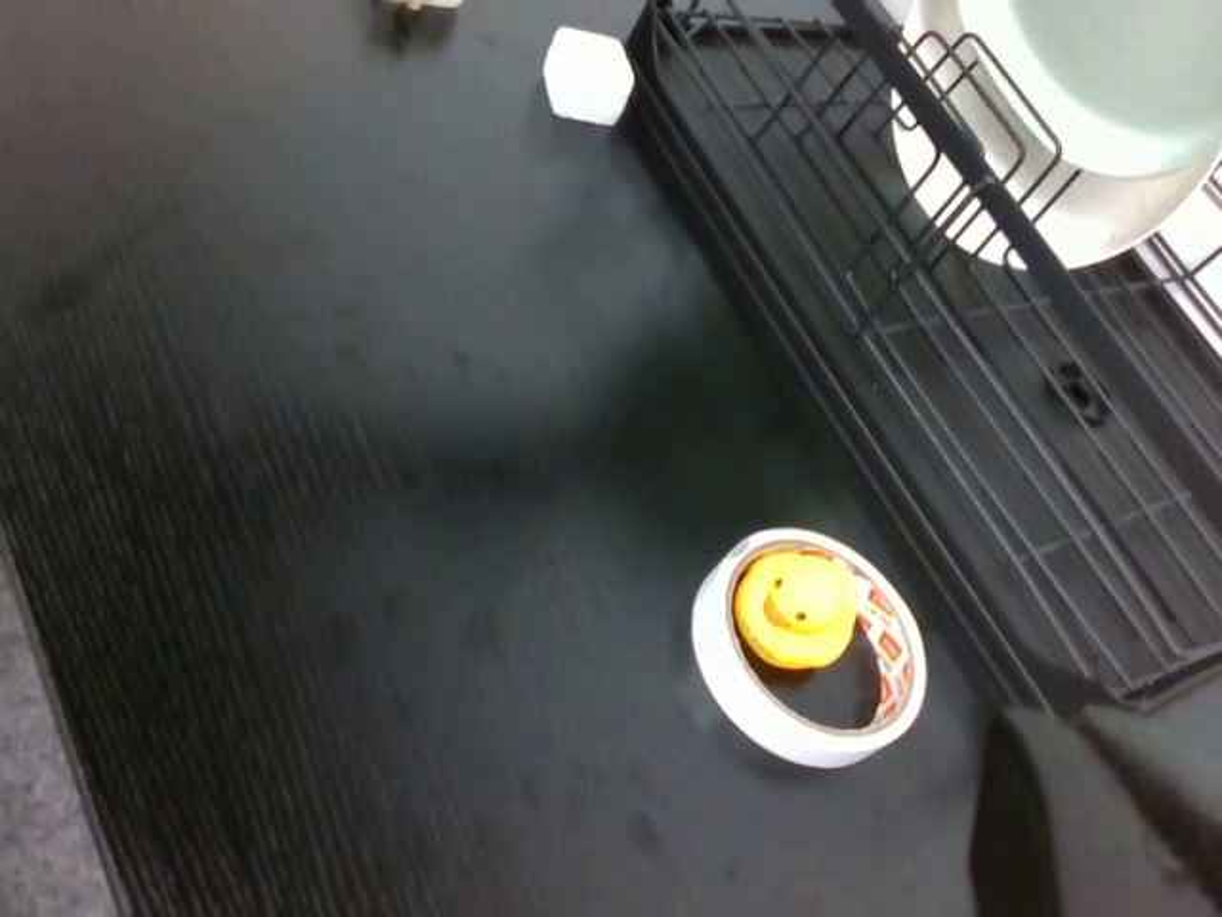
Q: In a coordinate system for this image where y increases upward, would the yellow duck get a higher y value than the tape roll?
A: yes
Q: Which would hide a smaller part of the camera image when carried close to the lens, the yellow duck or the tape roll?
A: the yellow duck
Q: If both sat the same distance from one lamp, which of the tape roll or the yellow duck would cast the smaller shadow?
A: the yellow duck
